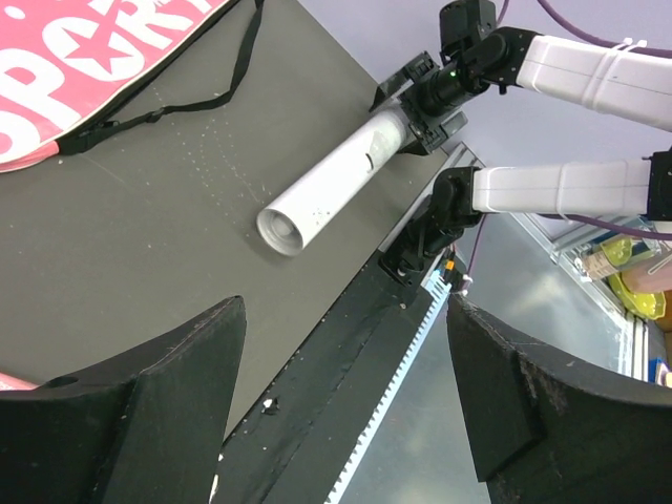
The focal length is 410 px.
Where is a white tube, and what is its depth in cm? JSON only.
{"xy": [305, 209], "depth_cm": 47.9}
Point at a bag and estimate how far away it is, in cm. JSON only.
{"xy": [78, 58], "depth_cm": 46.6}
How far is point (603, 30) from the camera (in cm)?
61.9
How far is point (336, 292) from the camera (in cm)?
52.9
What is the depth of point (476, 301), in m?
0.659
